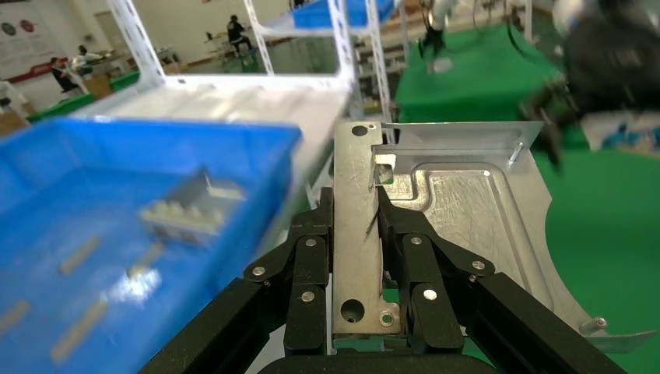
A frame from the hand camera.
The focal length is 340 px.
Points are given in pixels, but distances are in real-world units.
Q: Distance of the spot at (x=621, y=252) relative to the spot at (x=68, y=45)?
A: It's about 246.8 inches.
Q: Distance of the spot at (x=534, y=61) relative to the spot at (x=524, y=93)?
A: It's about 10.1 inches.
Q: Distance of the spot at (x=109, y=64) relative to the spot at (x=607, y=253)?
A: It's about 188.6 inches.
